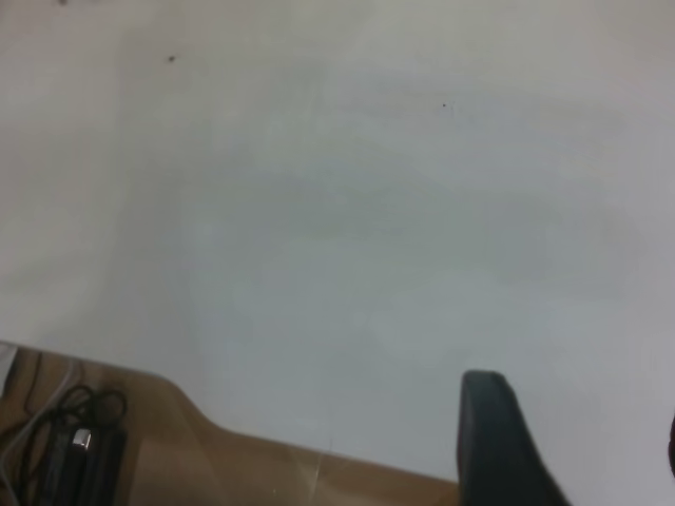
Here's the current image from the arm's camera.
How far does the camera sit from the surface at (501, 415)? (in mm) Spell it out.
One hundred four millimetres
Order the surface at (207, 74) and the surface at (597, 378) by distance to the camera: which is closest?
The surface at (597, 378)
i need the depth for the surface at (467, 159)
(in mm) Spell it out.
Four hundred sixty-six millimetres
I need to know if the surface at (672, 346) is closer than 280 millimetres to the camera. Return a boolean.
False
What is the depth value of the surface at (136, 242)? (in mm) Spell it out.
Four hundred sixty-three millimetres
